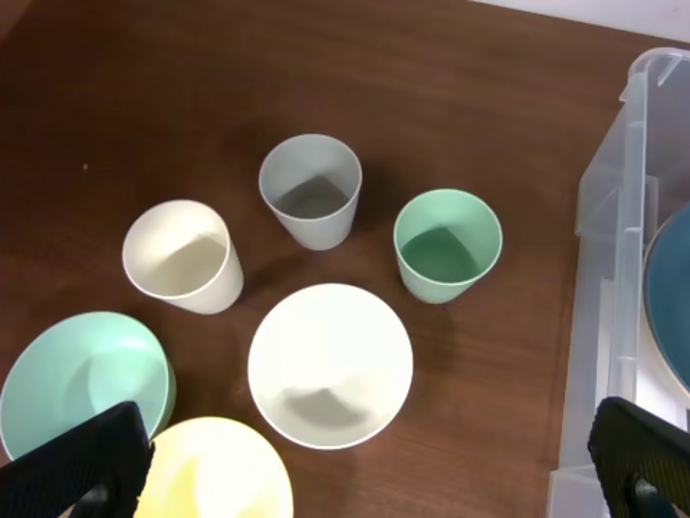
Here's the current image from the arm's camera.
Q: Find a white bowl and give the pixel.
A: x=332, y=364
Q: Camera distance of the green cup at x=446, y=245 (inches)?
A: 16.1
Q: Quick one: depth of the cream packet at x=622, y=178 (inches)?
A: not in view
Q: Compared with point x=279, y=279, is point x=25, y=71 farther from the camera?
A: yes
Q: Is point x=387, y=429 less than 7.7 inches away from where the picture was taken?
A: no
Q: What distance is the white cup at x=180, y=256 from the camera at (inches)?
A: 15.5
